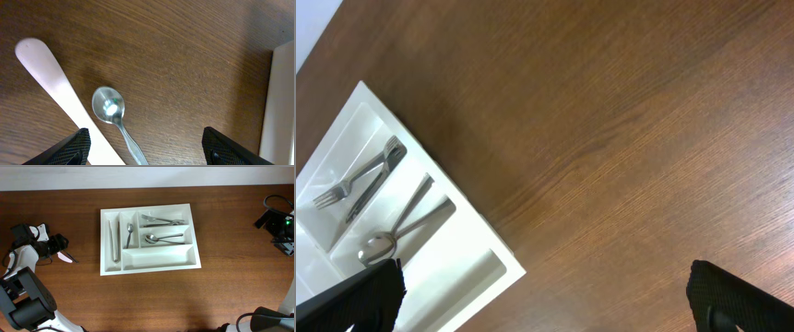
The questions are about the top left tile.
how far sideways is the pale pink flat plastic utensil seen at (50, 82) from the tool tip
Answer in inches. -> 3.1 in left
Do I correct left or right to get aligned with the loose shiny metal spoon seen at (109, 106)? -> Left
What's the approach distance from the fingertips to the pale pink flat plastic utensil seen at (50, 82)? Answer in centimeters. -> 4.0 cm
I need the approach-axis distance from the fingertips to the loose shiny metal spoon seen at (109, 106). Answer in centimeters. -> 4.0 cm
